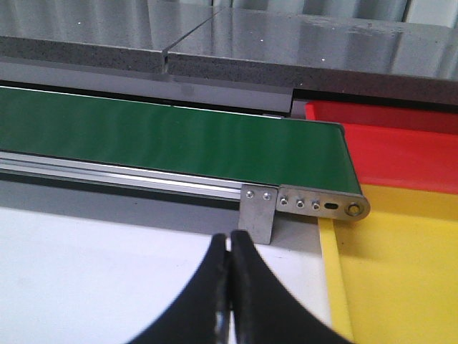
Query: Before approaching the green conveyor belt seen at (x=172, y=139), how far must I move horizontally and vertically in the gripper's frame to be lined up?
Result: Left: 0.060 m, then down: 0.037 m
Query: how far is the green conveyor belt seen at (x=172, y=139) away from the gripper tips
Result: About 0.277 m
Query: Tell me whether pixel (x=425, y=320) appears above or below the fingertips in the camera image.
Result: Below
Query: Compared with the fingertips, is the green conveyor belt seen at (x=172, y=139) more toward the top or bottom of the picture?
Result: Top
